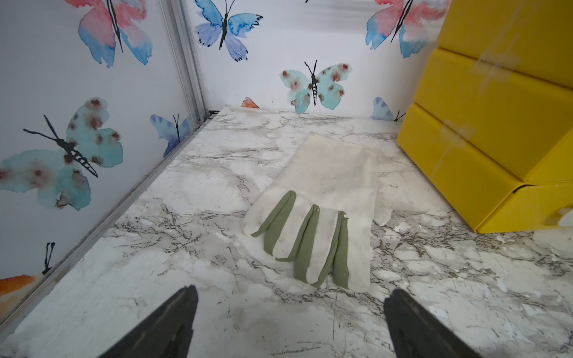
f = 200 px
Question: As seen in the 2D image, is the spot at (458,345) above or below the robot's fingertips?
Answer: below

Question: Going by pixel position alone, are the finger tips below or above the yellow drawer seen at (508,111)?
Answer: below

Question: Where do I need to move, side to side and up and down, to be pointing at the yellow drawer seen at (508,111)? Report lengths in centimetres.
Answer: 21.8 cm to the right; 5.8 cm up

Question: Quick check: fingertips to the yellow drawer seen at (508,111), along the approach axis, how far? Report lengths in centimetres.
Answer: 14.6 cm

